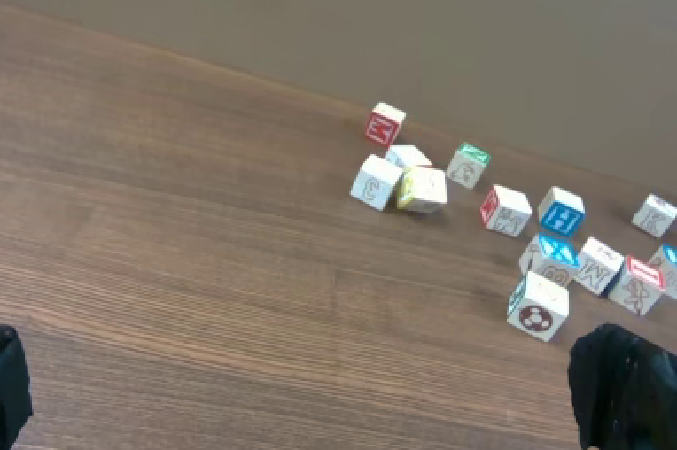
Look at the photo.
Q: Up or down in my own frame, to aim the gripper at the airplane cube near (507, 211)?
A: down
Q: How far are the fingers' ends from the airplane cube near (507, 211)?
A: 43.1 cm
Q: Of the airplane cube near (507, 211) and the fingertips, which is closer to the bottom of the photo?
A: the fingertips
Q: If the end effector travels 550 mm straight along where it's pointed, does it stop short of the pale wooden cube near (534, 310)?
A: no
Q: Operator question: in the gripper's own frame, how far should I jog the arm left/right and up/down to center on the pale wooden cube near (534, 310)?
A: right 15.3 cm; down 19.7 cm
